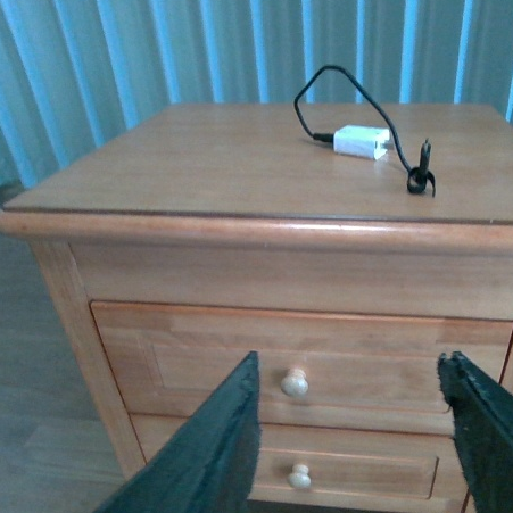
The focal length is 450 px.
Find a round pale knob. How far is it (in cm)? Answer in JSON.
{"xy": [294, 383], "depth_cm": 41.9}
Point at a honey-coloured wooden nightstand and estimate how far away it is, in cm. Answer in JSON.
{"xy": [213, 238], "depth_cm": 34.6}
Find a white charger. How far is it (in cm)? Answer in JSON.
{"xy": [360, 141], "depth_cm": 45.0}
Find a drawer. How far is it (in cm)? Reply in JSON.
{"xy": [367, 369], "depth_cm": 41.8}
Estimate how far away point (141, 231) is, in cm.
34.9
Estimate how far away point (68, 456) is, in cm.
74.0
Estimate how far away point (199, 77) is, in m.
1.335
